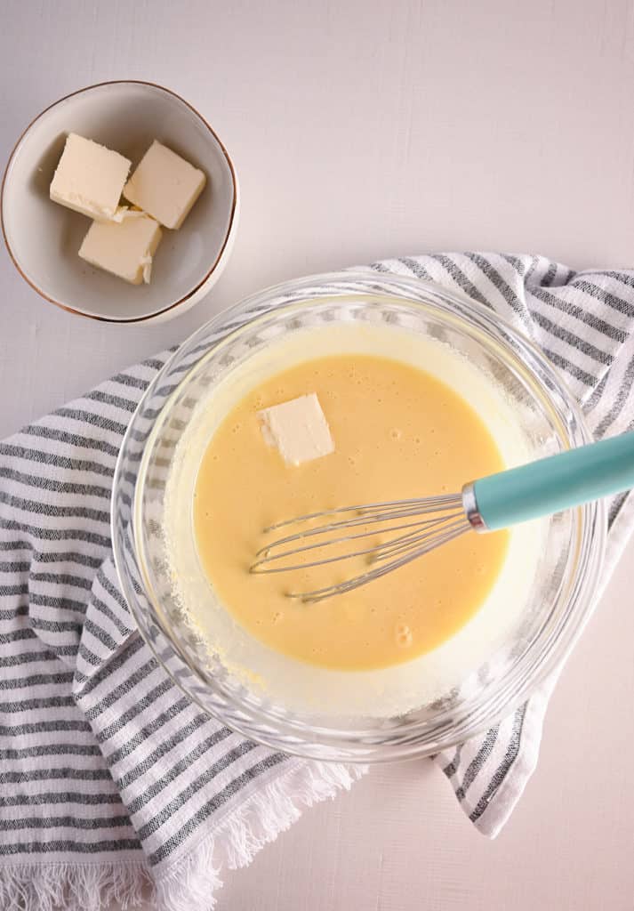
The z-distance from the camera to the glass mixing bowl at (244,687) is 65.3 cm.
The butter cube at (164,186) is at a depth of 66.1 cm.
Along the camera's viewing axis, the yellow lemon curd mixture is 62.7 cm out.
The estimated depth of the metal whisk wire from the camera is 62.7 cm.
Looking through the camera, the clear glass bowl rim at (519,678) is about 63.8 cm away.
